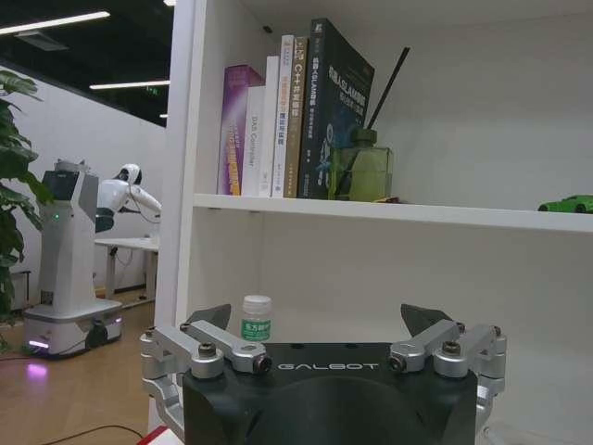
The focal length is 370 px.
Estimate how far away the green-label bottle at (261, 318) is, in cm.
51.5
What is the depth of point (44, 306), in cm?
248.3
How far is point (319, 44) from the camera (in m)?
0.509
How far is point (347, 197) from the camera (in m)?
0.559
